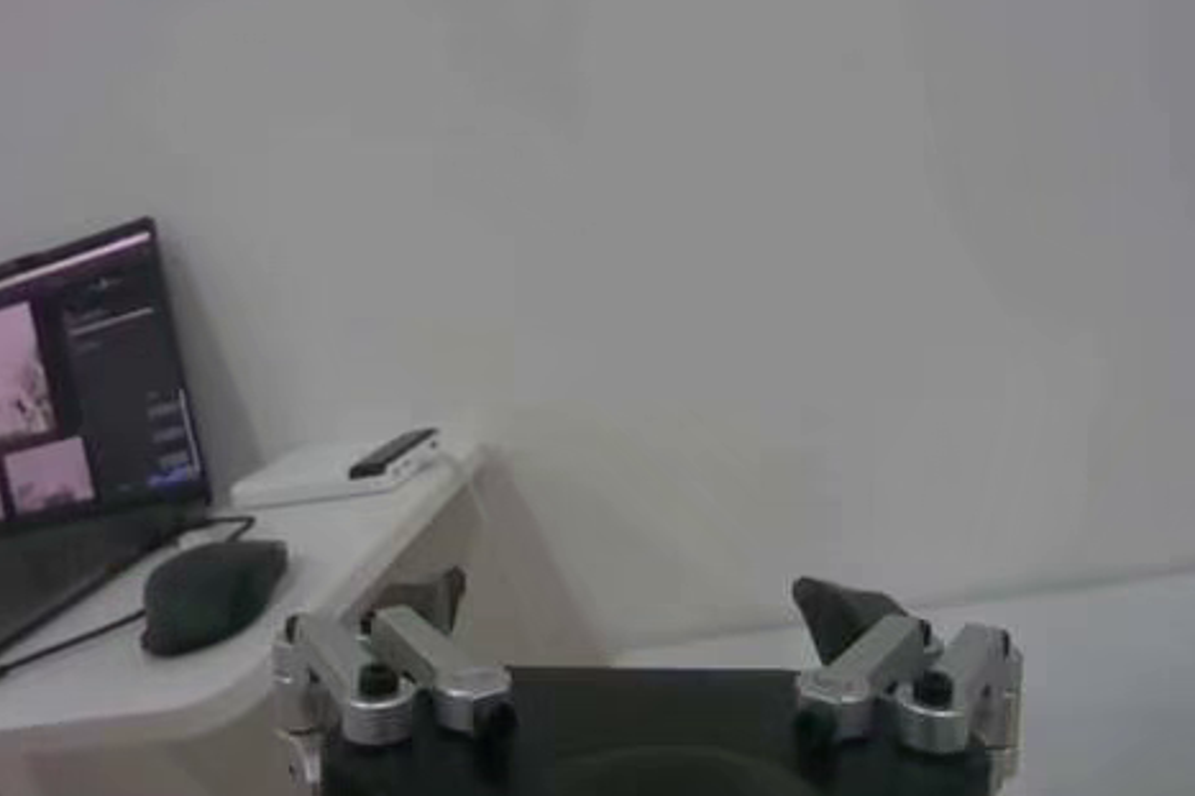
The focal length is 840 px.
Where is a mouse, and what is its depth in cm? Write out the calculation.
Location: (211, 595)
Edges: (142, 616), (288, 567)
Span in the image = sqrt((288 - 142)**2 + (616 - 567)**2) = 154 px
True span ~ 8.1 cm
Distance = focal length * true span / span in the image = 840 * 8.1 / 154 = 44.2 cm
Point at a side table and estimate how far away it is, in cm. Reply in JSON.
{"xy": [85, 674], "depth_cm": 44.3}
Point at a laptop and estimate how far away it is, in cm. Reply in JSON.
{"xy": [24, 392], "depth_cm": 75.6}
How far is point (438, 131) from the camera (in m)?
0.635
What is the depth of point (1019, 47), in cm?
53.2
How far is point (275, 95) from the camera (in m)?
0.659
